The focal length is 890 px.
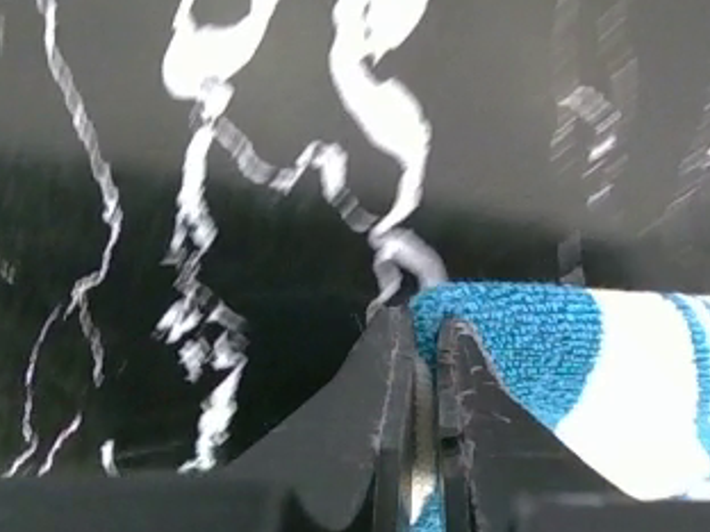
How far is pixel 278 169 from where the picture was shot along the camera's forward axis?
0.21 metres

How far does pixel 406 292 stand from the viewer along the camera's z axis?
22.1 centimetres

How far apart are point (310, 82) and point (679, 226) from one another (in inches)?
4.59

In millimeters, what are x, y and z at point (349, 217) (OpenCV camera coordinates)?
(-1, -12, 216)

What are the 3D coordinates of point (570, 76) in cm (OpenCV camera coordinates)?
(6.0, -5.3, 24.1)

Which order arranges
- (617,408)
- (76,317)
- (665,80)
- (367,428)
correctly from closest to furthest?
(367,428), (617,408), (76,317), (665,80)

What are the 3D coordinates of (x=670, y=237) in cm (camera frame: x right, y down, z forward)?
(9.2, -0.8, 25.0)

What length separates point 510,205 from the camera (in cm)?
23.2

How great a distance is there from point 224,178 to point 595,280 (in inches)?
4.12

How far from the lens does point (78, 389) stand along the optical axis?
194 millimetres

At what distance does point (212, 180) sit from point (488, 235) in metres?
0.07

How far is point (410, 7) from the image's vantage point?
22.4cm

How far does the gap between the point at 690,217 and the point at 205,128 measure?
0.14m

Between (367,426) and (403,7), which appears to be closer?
(367,426)

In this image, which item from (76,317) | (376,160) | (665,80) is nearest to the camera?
(76,317)

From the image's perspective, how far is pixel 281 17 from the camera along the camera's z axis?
21.2cm

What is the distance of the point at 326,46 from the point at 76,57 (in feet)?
0.19

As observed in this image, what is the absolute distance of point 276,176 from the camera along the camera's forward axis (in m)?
0.21

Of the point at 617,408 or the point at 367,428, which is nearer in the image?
the point at 367,428

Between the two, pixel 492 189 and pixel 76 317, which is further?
pixel 492 189

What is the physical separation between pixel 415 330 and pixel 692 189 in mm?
143

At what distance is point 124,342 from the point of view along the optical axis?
197 mm

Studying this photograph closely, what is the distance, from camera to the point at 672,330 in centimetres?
16.9
